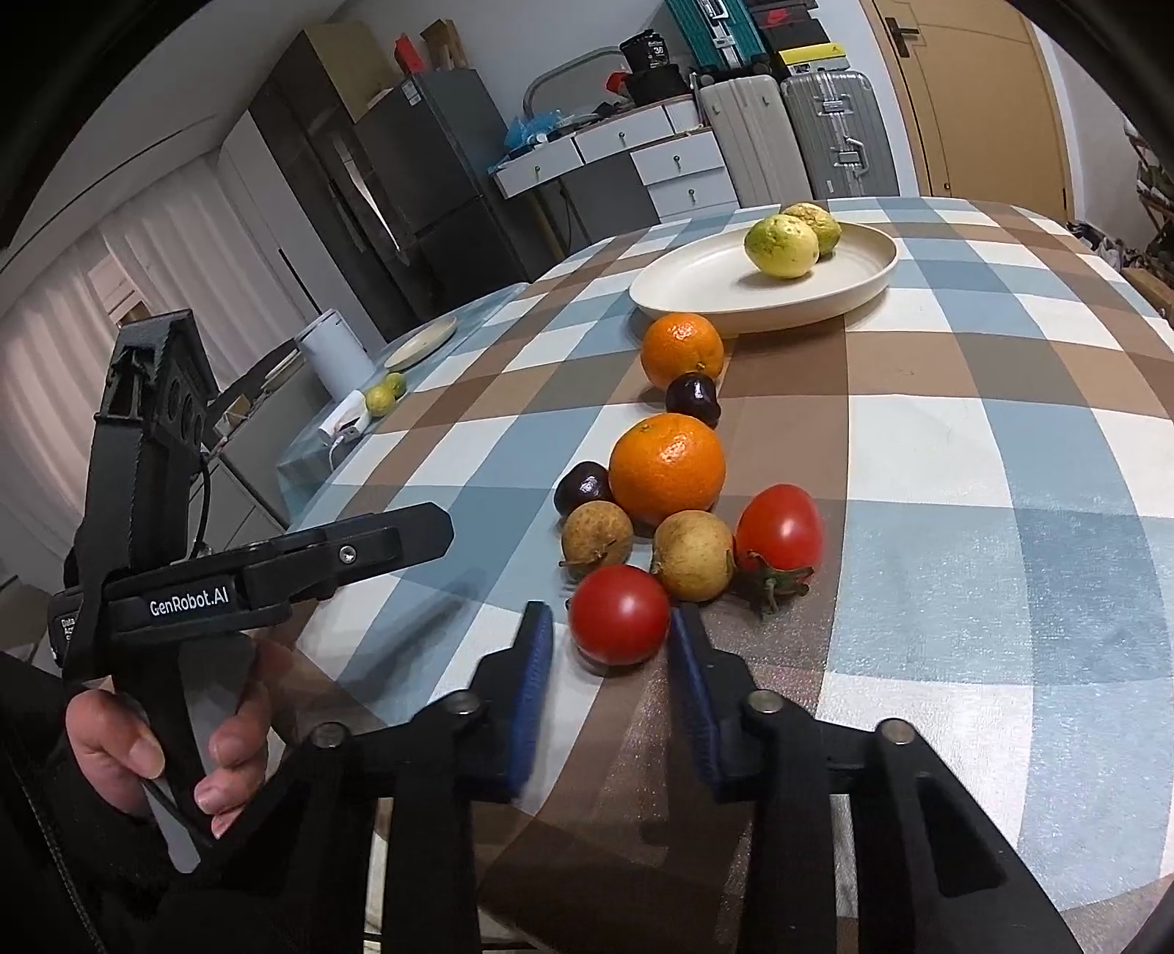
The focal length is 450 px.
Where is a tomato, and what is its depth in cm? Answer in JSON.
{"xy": [617, 614], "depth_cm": 12.0}
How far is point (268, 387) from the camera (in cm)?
103.0
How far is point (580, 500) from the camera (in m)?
0.173
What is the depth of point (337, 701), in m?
0.170
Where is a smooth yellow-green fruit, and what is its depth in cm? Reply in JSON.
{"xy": [784, 246], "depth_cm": 24.8}
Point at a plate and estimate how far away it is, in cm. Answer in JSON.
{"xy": [430, 336], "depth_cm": 94.4}
